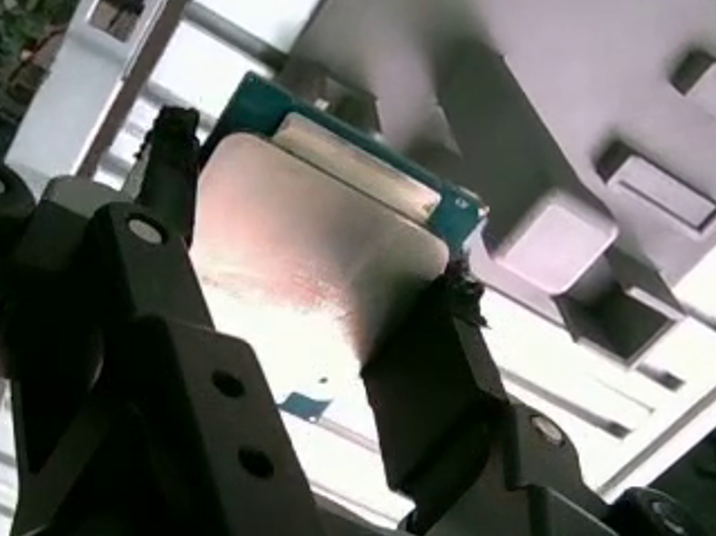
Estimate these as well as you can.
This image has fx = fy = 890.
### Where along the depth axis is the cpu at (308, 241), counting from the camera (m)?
approximately 0.14 m

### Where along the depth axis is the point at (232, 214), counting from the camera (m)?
approximately 0.13 m

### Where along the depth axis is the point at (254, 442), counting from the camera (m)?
approximately 0.08 m

